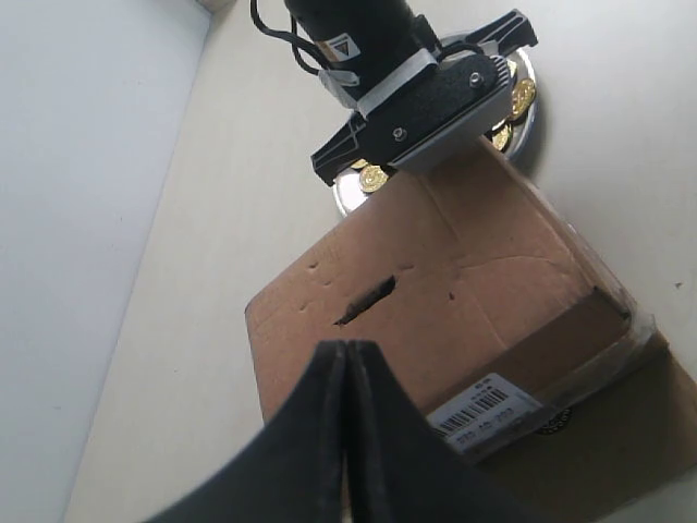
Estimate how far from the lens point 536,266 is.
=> The depth of point 536,266 is 24.1 cm.
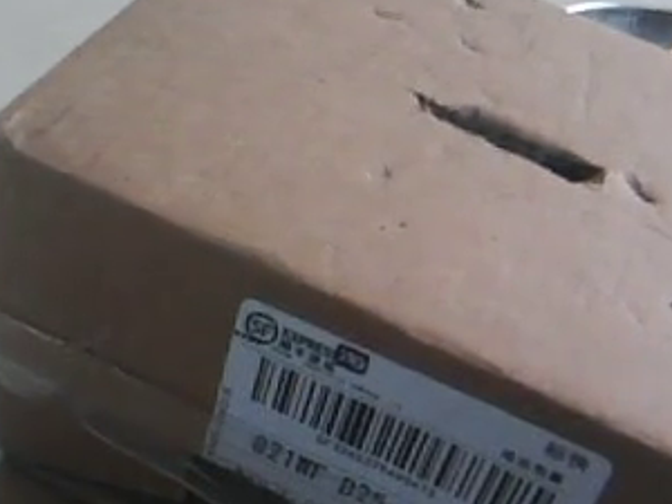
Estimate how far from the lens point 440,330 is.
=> The depth of point 440,330 is 20.2 cm.
